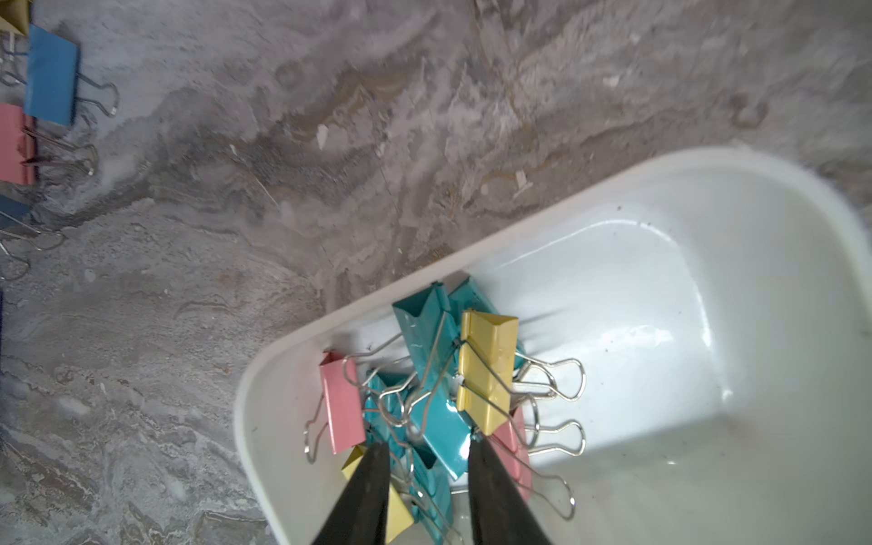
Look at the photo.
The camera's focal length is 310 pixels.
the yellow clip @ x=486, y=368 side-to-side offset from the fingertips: 26 millimeters right.
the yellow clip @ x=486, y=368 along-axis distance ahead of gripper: 45 millimeters.
